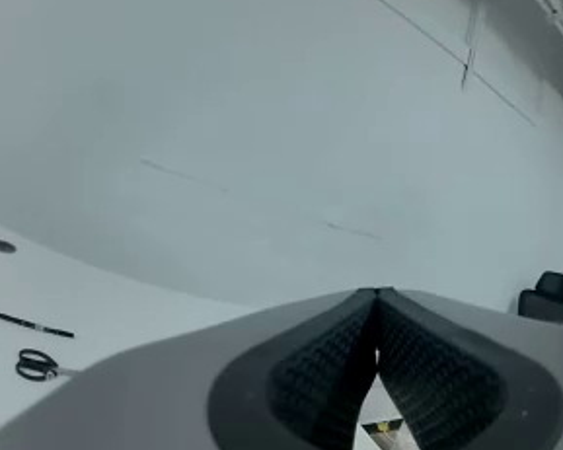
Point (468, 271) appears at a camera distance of one hundred fifty-one centimetres.
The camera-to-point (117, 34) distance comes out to eighty-eight centimetres.
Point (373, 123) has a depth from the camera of one hundred nineteen centimetres.
